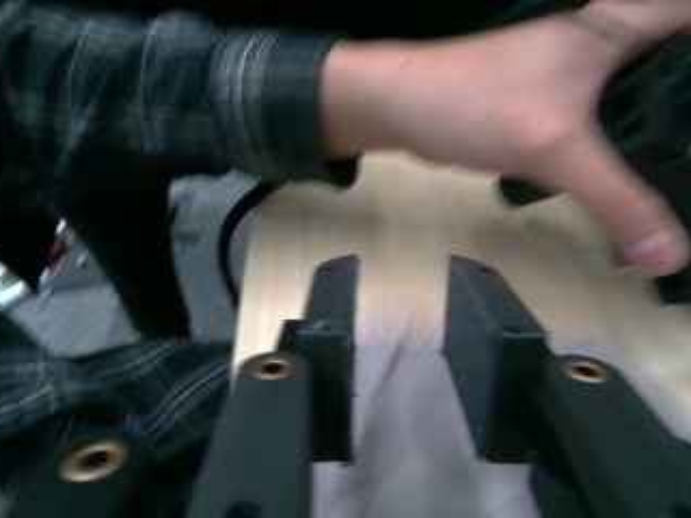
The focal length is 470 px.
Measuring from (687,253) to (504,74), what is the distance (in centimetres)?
9.6

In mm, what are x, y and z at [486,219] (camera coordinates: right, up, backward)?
(90, 25, -296)

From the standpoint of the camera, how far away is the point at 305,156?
0.226 metres

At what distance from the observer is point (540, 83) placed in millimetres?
172

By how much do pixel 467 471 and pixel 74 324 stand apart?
3.750 feet

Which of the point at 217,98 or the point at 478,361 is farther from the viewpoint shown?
the point at 217,98

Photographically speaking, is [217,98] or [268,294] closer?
[217,98]

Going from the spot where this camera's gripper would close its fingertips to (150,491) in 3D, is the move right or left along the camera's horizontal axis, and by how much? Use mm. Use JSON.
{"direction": "left", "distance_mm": 36}

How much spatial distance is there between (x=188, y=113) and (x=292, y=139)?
5.5 cm

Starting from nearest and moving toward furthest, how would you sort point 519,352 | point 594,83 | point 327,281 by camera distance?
point 519,352 < point 327,281 < point 594,83

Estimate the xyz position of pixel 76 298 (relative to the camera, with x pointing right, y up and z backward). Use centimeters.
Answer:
(-66.1, -9.8, -116.4)

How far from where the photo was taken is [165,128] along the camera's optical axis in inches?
9.33

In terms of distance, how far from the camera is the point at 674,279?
174 mm

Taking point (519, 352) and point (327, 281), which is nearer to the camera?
point (519, 352)

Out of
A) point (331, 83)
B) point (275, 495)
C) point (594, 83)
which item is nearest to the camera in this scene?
point (275, 495)

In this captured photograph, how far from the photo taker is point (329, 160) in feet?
0.783

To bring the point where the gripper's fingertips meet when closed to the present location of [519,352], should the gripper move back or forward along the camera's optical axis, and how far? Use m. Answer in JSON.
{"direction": "back", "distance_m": 0.038}

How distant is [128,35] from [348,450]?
0.765ft

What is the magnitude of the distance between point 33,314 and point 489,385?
4.376 ft

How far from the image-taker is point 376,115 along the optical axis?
203mm

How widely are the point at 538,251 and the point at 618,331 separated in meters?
0.063

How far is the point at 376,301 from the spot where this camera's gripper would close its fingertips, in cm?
15.4

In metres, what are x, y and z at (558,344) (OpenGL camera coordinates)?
(0.105, -0.042, -0.228)

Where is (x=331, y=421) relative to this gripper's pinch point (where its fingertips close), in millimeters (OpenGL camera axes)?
(-14, -21, 32)

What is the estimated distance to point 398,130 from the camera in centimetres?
20.2

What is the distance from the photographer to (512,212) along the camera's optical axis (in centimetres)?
29.6

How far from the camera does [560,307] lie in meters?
0.242
